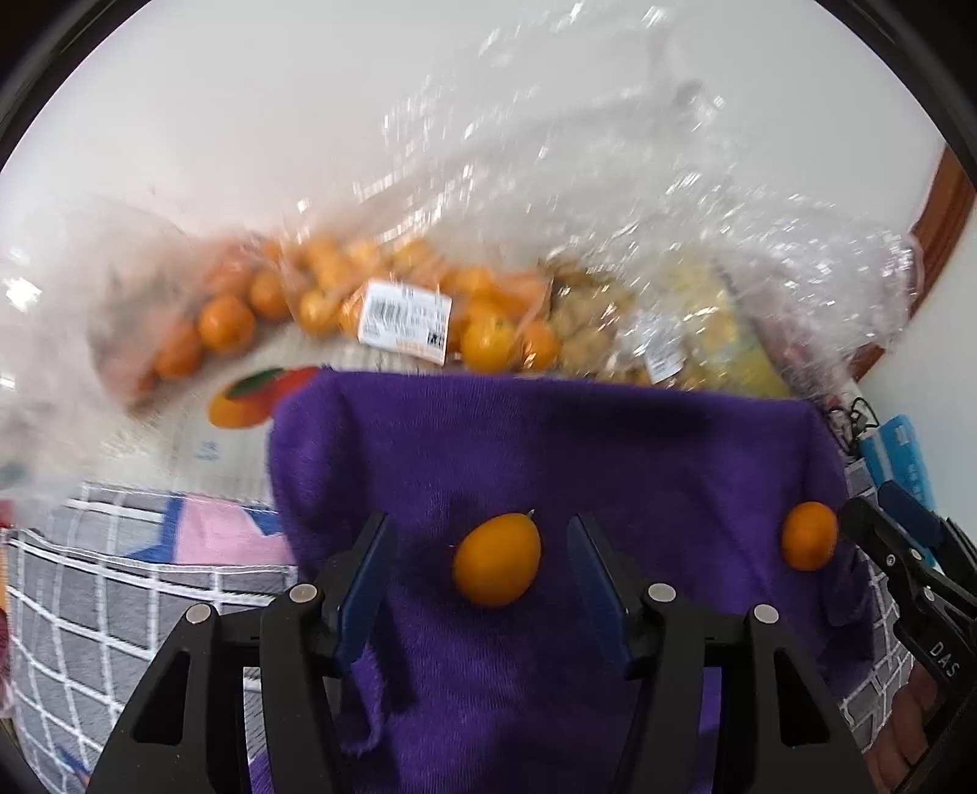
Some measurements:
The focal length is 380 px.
How wide is the white price label, for grasping purposes in inches? Reply in plain English.
Around 1.5 inches, I'd say.
Compute the depth of the purple towel in camera coordinates. Measure in inches. Reply in plain English.
The depth is 7.3 inches.
Looking at this photo, is the white price label or the oval kumquat farther from where the picture was taken? Reply in plain English.
The white price label, it's more distant.
Kindly provide the distance between the white price label at x=406, y=321 and the purple towel at x=550, y=452. Measure in inches. Reply in plain English.
Best guess: 4.1 inches.
